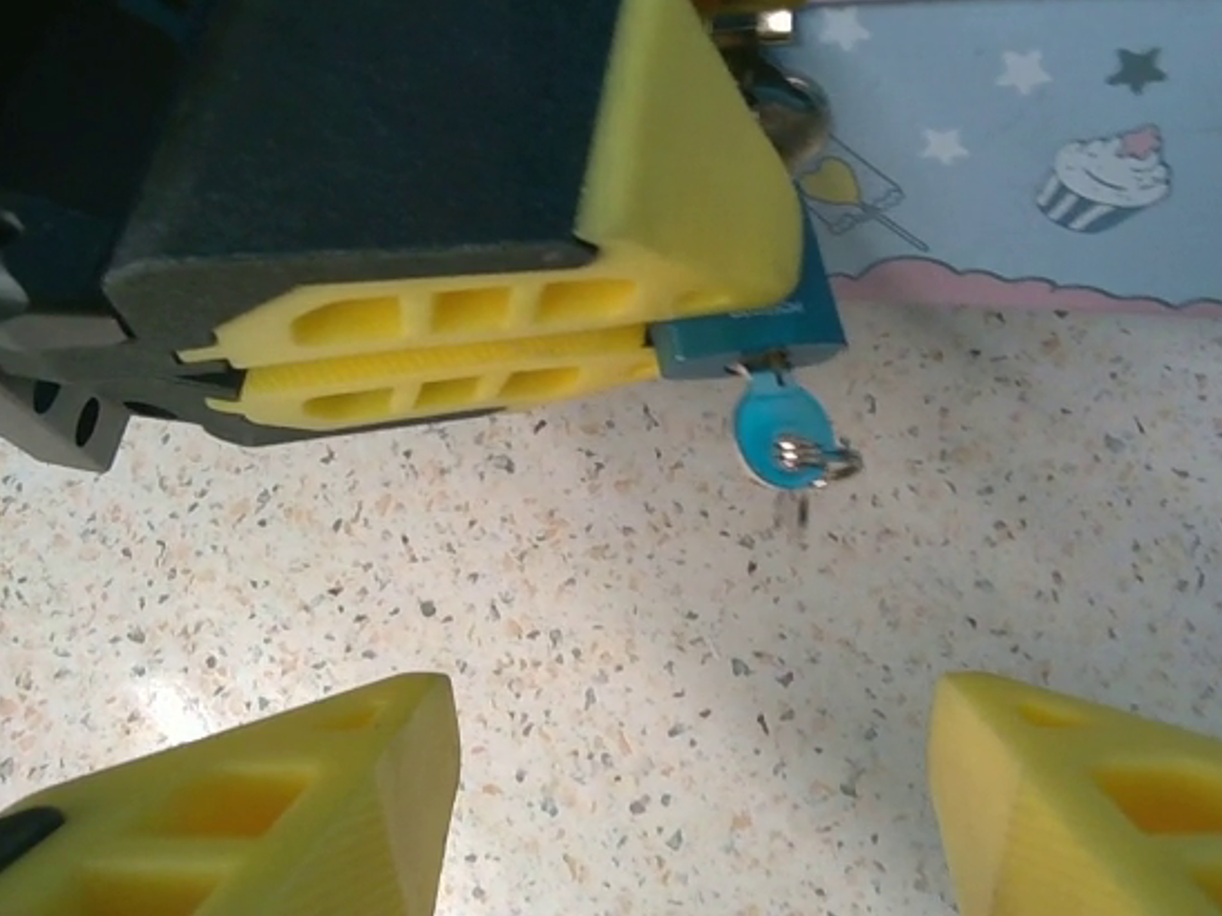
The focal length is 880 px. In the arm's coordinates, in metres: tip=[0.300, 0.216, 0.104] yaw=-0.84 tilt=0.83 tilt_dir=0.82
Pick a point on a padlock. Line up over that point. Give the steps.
Padlock: pixel (740, 325)
Spot straight below the gripper: (732, 722)
Error right in the picture: about 0.007 m
Error up in the picture: about 0.044 m
Picture right, in the arm's axes = (cos(yaw), sin(yaw)) = (cos(-0.84), sin(-0.84)) = (0.667, -0.745)
Picture up, in the arm's axes = (-sin(yaw), cos(yaw)) = (0.745, 0.667)
Move = error right * picture right + error up * picture up = 0.007 * (0.667, -0.745) + 0.044 * (0.745, 0.667) = (0.037, 0.024) m
Goal = tip + move = (0.300, 0.216) + (0.037, 0.024) = (0.337, 0.240) m
Distance to move = sqrt(0.037^2 + 0.024^2) = 0.044 m
Lined up before moving (within 0.02 m)? 0.044 >= 0.02, so no
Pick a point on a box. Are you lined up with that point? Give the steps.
Box: pixel (1075, 137)
Spot straight below the gripper: (732, 722)
Error right in the picture: about 0.053 m
Error up in the picture: about 0.074 m
Picture right, in the arm's axes = (cos(yaw), sin(yaw)) = (cos(-0.84), sin(-0.84)) = (0.667, -0.745)
Picture up, in the arm's axes = (-sin(yaw), cos(yaw)) = (0.745, 0.667)
Move = error right * picture right + error up * picture up = 0.053 * (0.667, -0.745) + 0.074 * (0.745, 0.667) = (0.090, 0.010) m
Goal = tip + move = (0.300, 0.216) + (0.090, 0.010) = (0.390, 0.226) m
Distance to move = sqrt(0.090^2 + 0.010^2) = 0.091 m
Lined up (within 0.02 m)? 0.091 >= 0.02, so no
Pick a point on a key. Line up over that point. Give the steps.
Key: pixel (778, 439)
Spot straight below the gripper: (732, 722)
Error right in the picture: about 0.011 m
Error up in the picture: about 0.032 m
Picture right, in the arm's axes = (cos(yaw), sin(yaw)) = (cos(-0.84), sin(-0.84)) = (0.667, -0.745)
Picture up, in the arm's axes = (-sin(yaw), cos(yaw)) = (0.745, 0.667)
Move = error right * picture right + error up * picture up = 0.011 * (0.667, -0.745) + 0.032 * (0.745, 0.667) = (0.031, 0.013) m
Goal = tip + move = (0.300, 0.216) + (0.031, 0.013) = (0.331, 0.229) m
Distance to move = sqrt(0.031^2 + 0.013^2) = 0.034 m
Lined up before moving (within 0.02 m)? 0.034 >= 0.02, so no
